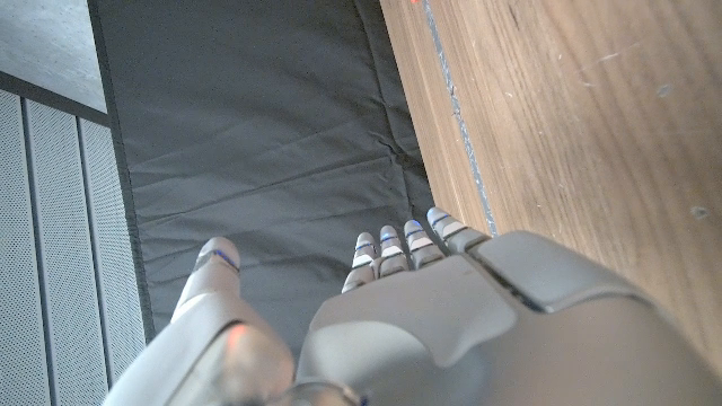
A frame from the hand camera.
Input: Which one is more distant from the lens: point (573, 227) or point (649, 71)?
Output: point (573, 227)
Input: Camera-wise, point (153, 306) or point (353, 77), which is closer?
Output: point (353, 77)
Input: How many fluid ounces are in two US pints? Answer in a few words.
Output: 32 fluid ounces
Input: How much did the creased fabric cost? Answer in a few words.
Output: Can't tell from the photo.
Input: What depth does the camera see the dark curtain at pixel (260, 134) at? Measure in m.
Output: about 0.678 meters
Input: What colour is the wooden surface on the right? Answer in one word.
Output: Brown
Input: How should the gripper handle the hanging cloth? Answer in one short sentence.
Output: Pinch it gently by an edge and move slowly so it doesn't snag.
